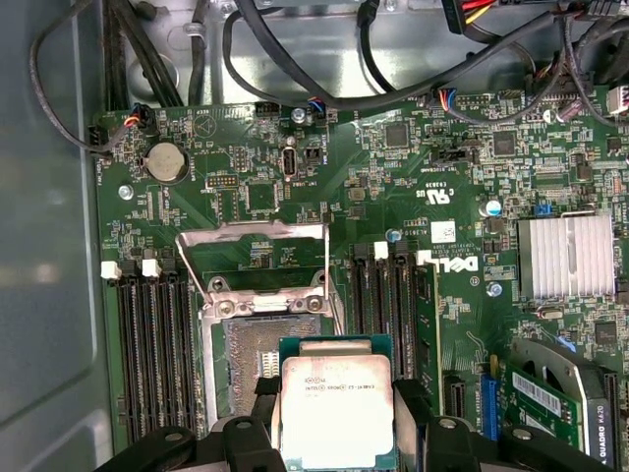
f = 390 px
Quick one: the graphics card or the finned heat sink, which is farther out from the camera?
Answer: the finned heat sink
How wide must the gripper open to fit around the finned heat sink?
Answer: 0.044 meters
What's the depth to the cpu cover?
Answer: 0.201 meters
